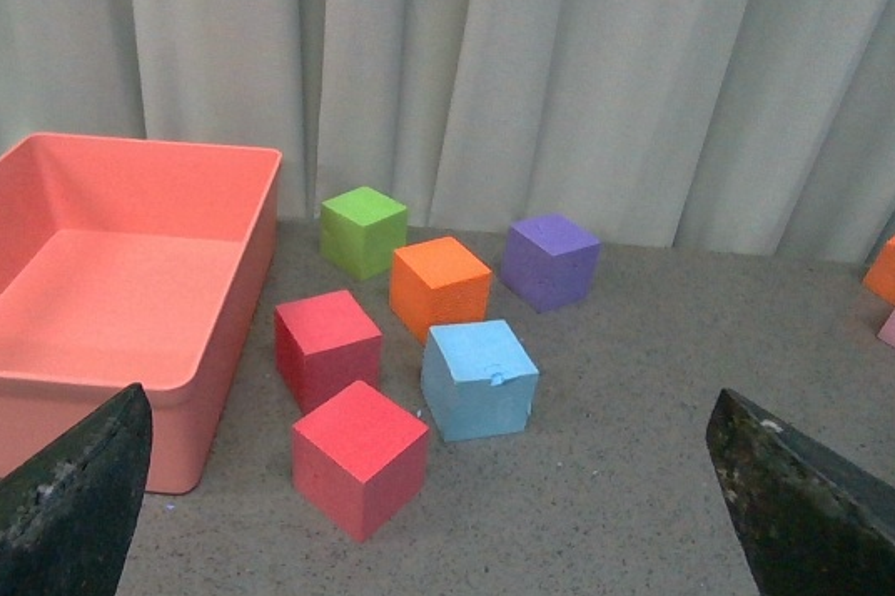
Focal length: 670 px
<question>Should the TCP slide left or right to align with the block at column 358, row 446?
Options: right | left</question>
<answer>left</answer>
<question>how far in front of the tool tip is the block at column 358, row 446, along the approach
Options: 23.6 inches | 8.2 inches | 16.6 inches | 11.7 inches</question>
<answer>8.2 inches</answer>
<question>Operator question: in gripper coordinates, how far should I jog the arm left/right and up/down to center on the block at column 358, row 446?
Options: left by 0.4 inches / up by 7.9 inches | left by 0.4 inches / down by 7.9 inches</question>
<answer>left by 0.4 inches / down by 7.9 inches</answer>
